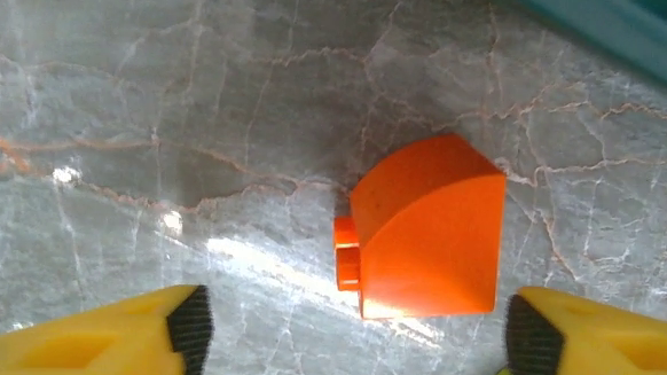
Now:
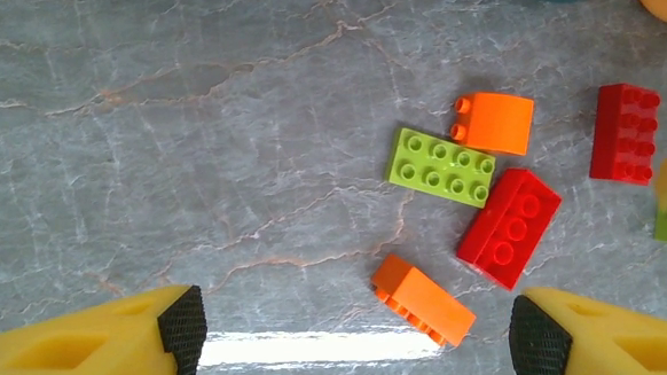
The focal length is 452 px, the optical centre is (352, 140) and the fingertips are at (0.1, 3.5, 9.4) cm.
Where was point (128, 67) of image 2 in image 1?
[62, 112]
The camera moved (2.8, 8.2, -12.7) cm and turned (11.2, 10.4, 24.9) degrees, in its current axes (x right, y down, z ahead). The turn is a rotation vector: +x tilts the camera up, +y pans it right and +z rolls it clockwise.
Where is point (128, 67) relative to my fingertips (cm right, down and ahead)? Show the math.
Same point in image 1: (62, 112)
Lens distortion: small
Corrected for the turn = (62, 112) rotated by (-11.2, -10.4, -24.9) degrees = (-43, 370)
Shift in y = 370 − 67 = 303 px
Pixels from centre = 370 − 140 = 230 px
Depth = (focal length × move down − pixels from centre × move ahead) ÷ shift = (452 × 8.2 − 230 × (-12.7)) ÷ 303 = (3706.4 − (-2921)) ÷ 303 = 6627.4 ÷ 303 = 21.9 cm
Right of the camera = (x − centre x) × depth ÷ focal length = (128 − 352) × 21.9 ÷ 452 = -10.9 cm
Down from the camera = (y − centre y) × depth ÷ focal length = (67 − 140) × 21.9 ÷ 452 = -3.5 cm
From the fingertips = (right, down, depth) − fingertips = (-10.9, -3.5, 21.9) − (0.1, 3.5, 9.4) = (-11.0, -7.0, 12.5) cm
Between the fingers? no
